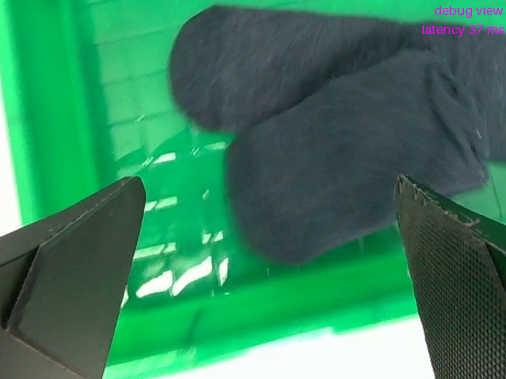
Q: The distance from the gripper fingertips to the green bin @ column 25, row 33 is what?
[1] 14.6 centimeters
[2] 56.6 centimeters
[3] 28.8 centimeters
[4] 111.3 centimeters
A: [1]
